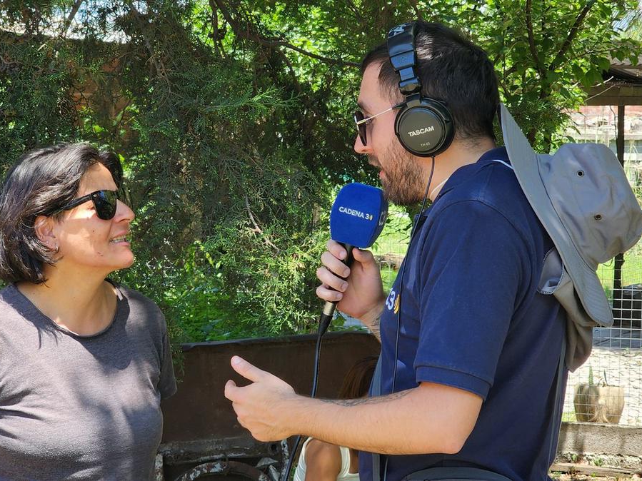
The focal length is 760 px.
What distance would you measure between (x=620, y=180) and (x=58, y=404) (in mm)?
1747

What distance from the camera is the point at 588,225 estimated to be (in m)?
1.70

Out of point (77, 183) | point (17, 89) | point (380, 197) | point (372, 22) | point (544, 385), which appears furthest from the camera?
point (372, 22)

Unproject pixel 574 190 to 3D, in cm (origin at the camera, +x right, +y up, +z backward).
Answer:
(56, 11, -172)

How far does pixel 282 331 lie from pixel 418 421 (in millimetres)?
1712

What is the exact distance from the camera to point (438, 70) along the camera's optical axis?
1.92 metres

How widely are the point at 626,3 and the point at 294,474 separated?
15.8 ft

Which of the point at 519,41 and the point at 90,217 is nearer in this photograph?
the point at 90,217

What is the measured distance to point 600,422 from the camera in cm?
679

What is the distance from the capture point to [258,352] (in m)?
4.30

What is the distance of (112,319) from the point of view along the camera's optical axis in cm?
264

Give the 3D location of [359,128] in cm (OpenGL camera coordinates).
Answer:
(10, 30, -206)

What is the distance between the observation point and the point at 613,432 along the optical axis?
6.53 meters

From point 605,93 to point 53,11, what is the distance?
29.7 feet

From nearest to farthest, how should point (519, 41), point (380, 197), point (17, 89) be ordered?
point (380, 197)
point (17, 89)
point (519, 41)

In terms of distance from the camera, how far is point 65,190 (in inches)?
98.0

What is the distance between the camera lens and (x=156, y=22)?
3.12 m

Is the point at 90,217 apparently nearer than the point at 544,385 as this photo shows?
No

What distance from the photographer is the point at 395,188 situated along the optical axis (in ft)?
6.62

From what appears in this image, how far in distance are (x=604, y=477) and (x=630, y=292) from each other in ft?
8.91

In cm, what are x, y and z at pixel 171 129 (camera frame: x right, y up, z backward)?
(-59, 44, -299)

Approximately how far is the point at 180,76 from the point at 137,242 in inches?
28.1

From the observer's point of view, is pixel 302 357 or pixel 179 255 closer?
pixel 179 255
